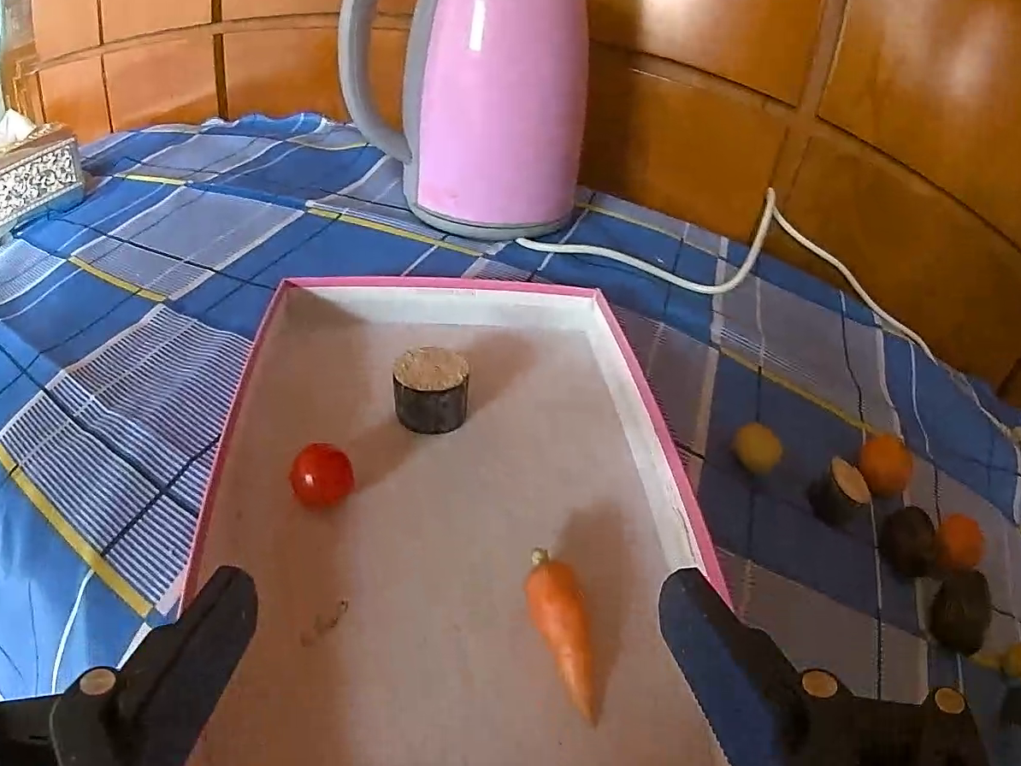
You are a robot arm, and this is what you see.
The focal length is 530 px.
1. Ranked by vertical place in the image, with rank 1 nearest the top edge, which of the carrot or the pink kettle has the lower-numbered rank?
the pink kettle
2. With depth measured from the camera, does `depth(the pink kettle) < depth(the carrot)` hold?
no
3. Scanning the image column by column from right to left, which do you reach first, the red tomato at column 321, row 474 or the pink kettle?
the pink kettle
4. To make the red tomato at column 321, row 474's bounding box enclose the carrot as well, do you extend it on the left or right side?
right
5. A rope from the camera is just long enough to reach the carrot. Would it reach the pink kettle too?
no
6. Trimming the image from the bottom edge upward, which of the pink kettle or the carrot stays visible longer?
the pink kettle
